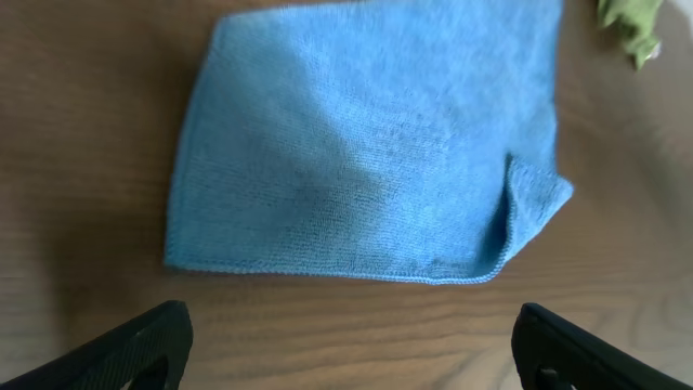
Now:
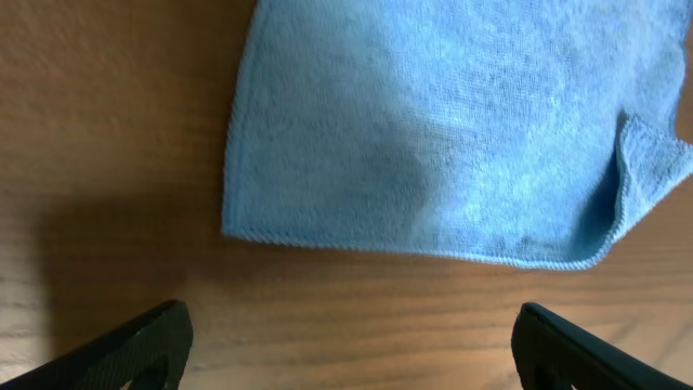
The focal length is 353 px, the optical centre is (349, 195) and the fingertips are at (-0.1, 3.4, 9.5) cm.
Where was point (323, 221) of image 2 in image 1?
[254, 251]
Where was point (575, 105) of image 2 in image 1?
[461, 150]
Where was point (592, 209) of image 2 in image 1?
[491, 233]
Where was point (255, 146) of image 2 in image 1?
[193, 193]
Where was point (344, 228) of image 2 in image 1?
[272, 255]
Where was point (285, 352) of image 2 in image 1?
[226, 368]
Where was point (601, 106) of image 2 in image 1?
[486, 150]
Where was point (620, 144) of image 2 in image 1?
[509, 179]
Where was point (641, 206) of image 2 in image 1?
[530, 228]
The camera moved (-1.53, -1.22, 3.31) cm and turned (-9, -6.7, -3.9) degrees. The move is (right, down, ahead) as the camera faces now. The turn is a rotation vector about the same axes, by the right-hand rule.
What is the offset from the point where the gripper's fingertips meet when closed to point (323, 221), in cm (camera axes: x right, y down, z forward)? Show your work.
Same point in image 1: (254, 251)
Lens distortion: small
Without the rotation = (254, 251) rotated by (9, 6.7, 3.9) degrees = (296, 189)
Parallax in y = 189 - 221 = -32 px
Pixels from centre = 189 - 195 = -6 px
Depth = (focal length * move down - pixels from centre * move ahead) / parallax = (353 * (-1.22) - (-6) * 3.31) / (-32) = (-430.66 - (-19.86)) / (-32) = -410.8 / (-32) = 12.8 cm
Right of the camera = (x - centre x) * depth / focal length = (323 - 349) * 12.8 / 353 = -0.9 cm
Down from the camera = (y - centre y) * depth / focal length = (221 - 195) * 12.8 / 353 = 0.9 cm
Offset = (right, down, depth) - fingertips = (-0.9, 0.9, 12.8) - (-0.1, 3.4, 9.5) = (-0.8, -2.5, 3.3) cm
Between the fingers? no
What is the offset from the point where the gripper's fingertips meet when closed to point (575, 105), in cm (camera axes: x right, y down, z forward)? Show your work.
Same point in image 1: (461, 150)
Lens distortion: small
Without the rotation = (461, 150) rotated by (9, 6.7, 3.9) degrees = (518, 98)
Parallax in x = 518 - 575 = -57 px
Pixels from centre = 518 - 349 = 169 px
Depth = (focal length * move right - pixels from centre * move ahead) / parallax = (353 * (-1.53) - 169 * 3.31) / (-57) = (-540.09 - 559.39) / (-57) = -1099.48 / (-57) = 19.3 cm
Right of the camera ~ 12.5 cm
Down from the camera ~ -5.0 cm
Offset = (right, down, depth) - fingertips = (12.5, -5.0, 19.3) - (-0.1, 3.4, 9.5) = (12.6, -8.4, 9.8) cm
Between the fingers? no
